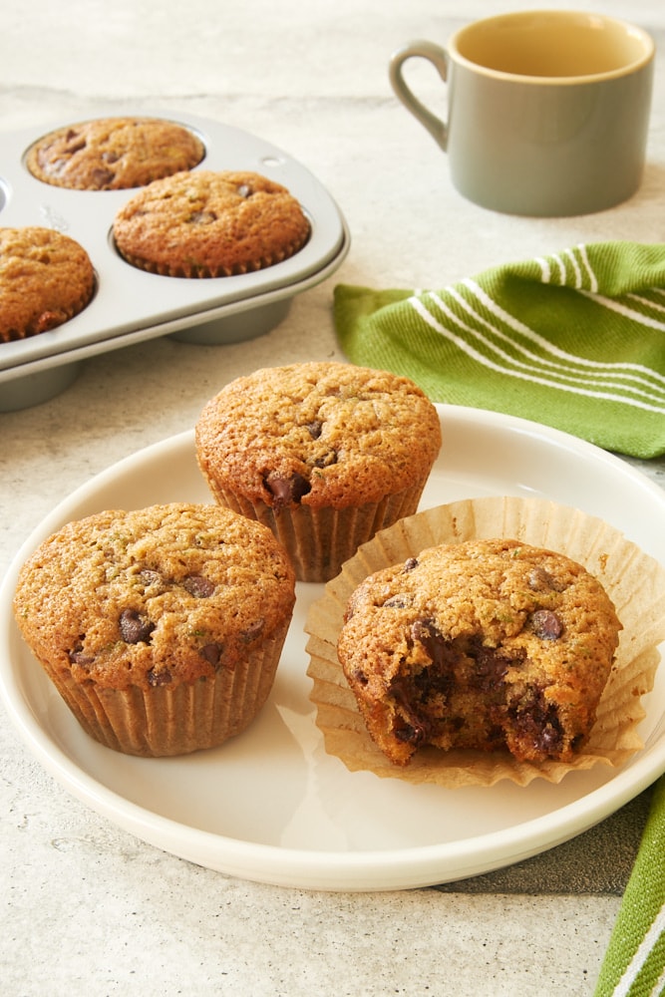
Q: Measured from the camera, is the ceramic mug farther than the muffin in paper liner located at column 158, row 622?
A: Yep.
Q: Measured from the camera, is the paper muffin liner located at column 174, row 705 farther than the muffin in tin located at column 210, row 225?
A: Nope.
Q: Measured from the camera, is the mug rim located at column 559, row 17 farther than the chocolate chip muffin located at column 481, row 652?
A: Yep.
